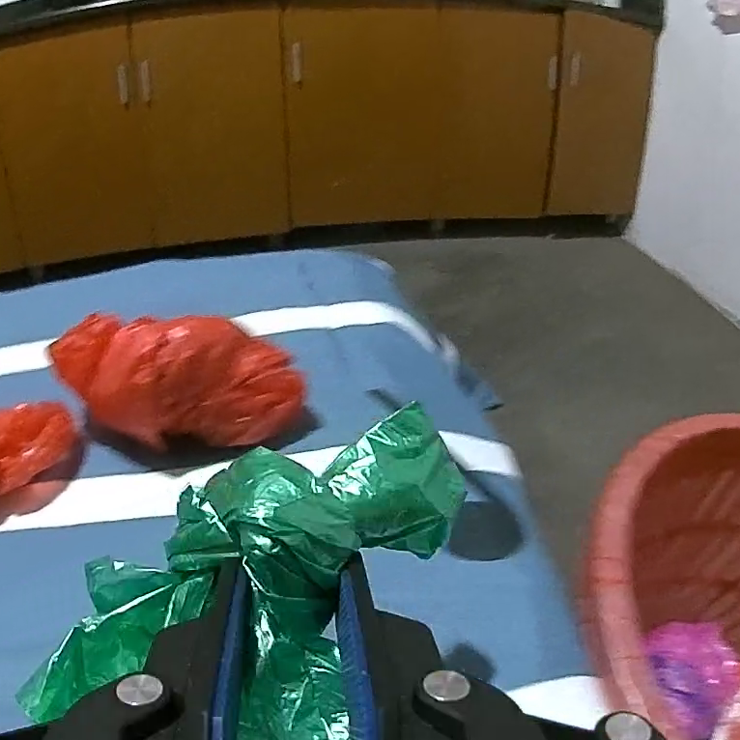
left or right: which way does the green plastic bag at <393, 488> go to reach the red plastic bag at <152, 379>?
left
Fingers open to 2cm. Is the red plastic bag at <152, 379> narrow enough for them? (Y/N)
N.
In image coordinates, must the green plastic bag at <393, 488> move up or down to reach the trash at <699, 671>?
down
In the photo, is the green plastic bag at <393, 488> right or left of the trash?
left
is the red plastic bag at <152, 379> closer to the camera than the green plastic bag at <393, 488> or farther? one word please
farther
